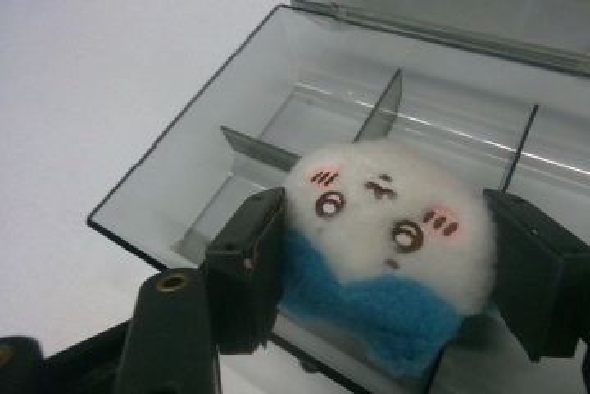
**Question:** check: width of the plush toy < 2.5 centimetres? (Y/N)
**Answer:** N

**Question:** Please tell me the depth of the plush toy as seen from the camera. Tell me briefly.
**Answer:** 7.2 centimetres.

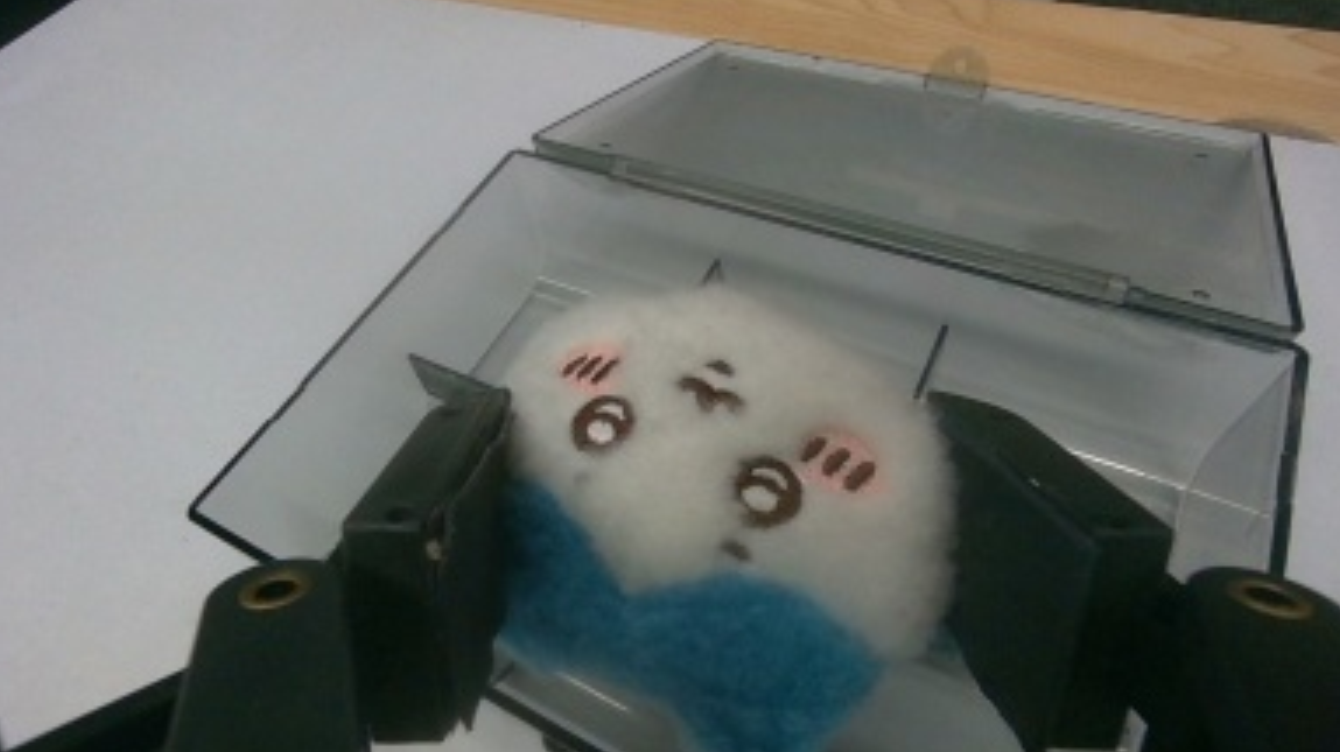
**Question:** Please tell me the depth of the box as seen from the camera. Tell me briefly.
**Answer:** 17.3 centimetres.

